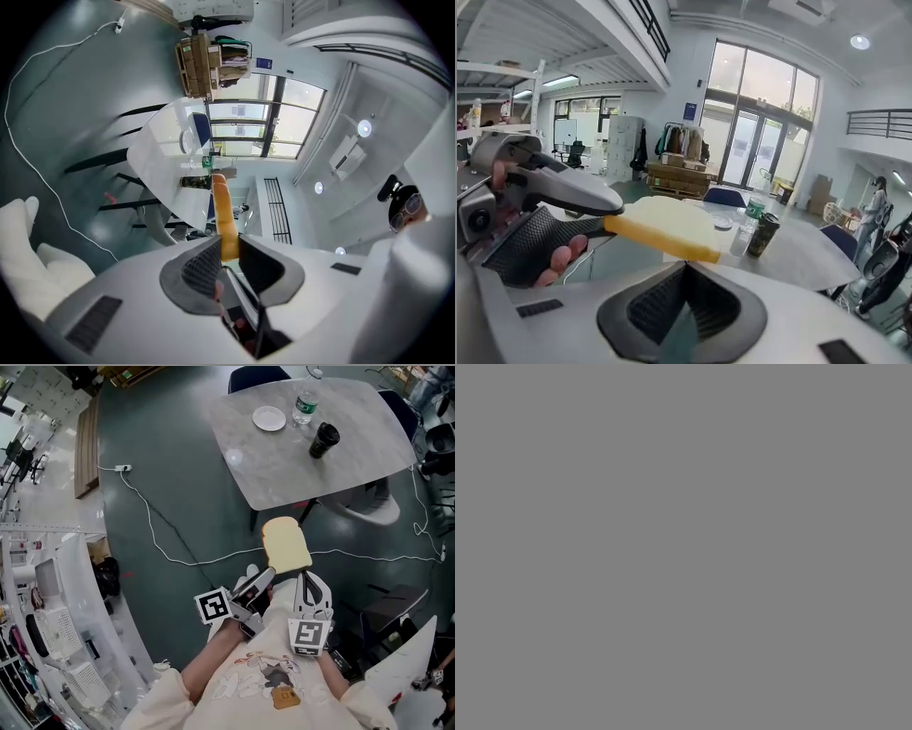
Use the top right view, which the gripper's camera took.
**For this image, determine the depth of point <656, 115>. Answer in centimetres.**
355.1 cm

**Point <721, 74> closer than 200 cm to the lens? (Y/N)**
N

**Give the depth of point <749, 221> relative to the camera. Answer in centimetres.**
68.4 cm

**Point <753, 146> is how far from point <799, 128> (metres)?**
1.545 m

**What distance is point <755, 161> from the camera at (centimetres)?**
375.1 cm

